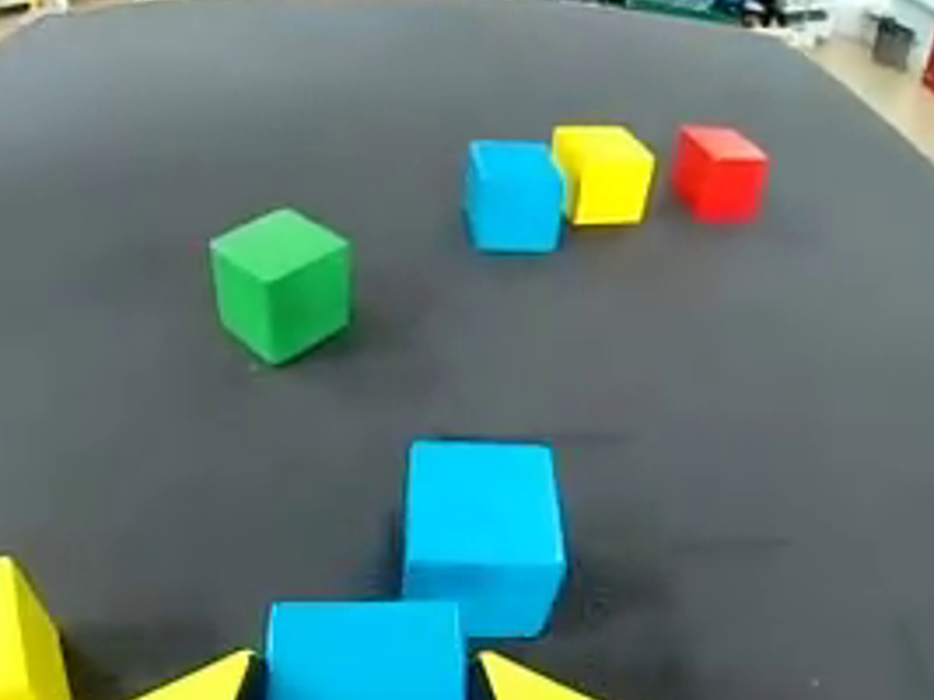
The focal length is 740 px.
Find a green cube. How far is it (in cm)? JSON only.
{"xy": [281, 264], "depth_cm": 20.0}
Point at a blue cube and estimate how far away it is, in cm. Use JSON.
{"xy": [484, 526], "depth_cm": 13.9}
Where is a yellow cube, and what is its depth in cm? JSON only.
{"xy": [606, 166], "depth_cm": 26.2}
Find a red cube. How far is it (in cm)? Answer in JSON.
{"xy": [715, 166], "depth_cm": 27.0}
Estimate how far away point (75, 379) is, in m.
0.208
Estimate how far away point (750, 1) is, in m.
3.393
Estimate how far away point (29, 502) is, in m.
0.175
